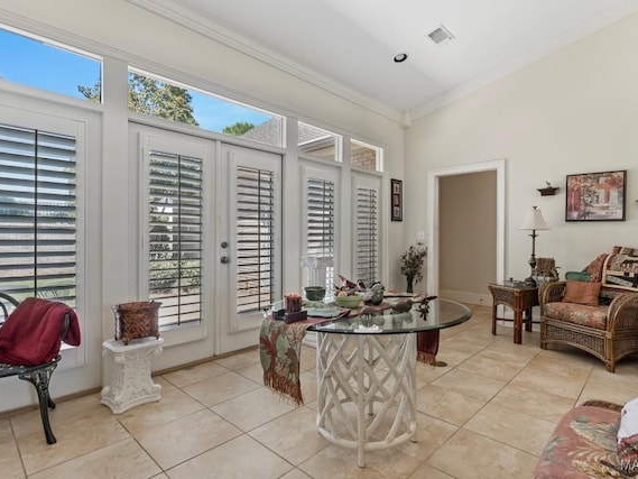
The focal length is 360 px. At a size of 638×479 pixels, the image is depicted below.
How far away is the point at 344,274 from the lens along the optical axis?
4630mm

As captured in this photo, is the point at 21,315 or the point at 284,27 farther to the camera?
the point at 284,27

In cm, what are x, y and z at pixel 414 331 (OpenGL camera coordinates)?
(43, -41, -159)

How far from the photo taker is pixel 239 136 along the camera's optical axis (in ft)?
11.5

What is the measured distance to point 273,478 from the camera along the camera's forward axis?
1735mm

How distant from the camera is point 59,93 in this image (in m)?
2.54

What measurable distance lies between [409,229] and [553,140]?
2.18 metres

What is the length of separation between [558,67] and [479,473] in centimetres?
446

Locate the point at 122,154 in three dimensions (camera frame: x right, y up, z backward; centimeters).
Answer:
(-148, 64, -279)

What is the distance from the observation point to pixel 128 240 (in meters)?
2.85

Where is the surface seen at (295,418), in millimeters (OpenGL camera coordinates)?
(-146, -1135, -2292)

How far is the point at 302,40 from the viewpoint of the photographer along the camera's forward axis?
3.57m

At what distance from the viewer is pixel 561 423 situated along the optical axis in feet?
4.39

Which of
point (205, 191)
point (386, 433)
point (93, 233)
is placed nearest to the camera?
point (386, 433)

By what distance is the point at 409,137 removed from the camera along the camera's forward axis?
18.1 ft

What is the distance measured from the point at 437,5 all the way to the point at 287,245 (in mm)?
2693

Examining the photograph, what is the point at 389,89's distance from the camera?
4.73 m

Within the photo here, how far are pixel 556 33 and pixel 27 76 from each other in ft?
16.3

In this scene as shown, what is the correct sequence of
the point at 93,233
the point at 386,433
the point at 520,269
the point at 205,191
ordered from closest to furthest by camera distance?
the point at 386,433 < the point at 93,233 < the point at 205,191 < the point at 520,269

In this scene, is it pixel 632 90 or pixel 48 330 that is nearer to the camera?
pixel 48 330

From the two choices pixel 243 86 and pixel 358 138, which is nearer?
pixel 243 86

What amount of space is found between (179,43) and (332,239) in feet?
8.31

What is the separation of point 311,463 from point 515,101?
15.2 feet
